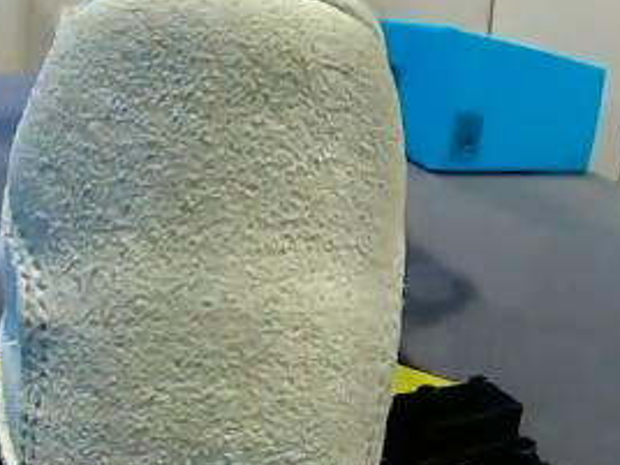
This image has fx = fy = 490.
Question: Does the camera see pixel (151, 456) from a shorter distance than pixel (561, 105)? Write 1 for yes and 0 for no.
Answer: 1

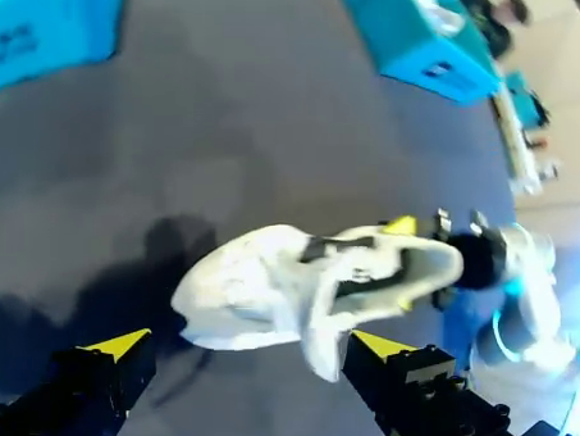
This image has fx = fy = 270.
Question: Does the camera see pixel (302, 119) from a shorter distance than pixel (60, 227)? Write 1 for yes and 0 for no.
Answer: 0

